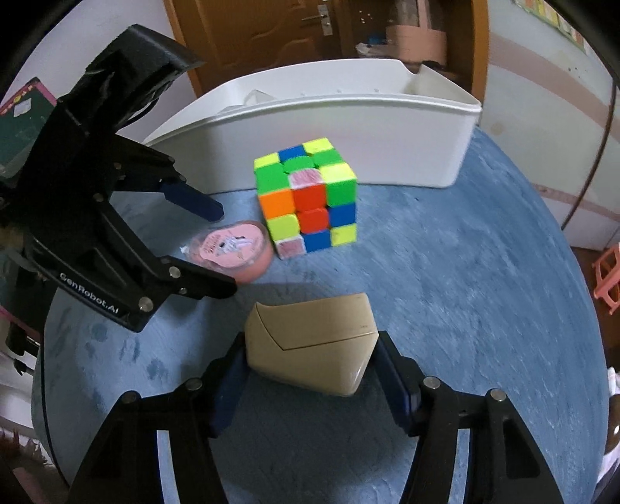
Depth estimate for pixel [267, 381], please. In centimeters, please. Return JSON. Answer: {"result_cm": 11.6}
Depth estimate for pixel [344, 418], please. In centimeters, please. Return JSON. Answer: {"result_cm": 10.0}
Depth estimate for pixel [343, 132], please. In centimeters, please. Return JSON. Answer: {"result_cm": 15.0}
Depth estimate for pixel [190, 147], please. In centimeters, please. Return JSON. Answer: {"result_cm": 17.0}
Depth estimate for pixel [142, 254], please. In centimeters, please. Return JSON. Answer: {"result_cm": 8.9}
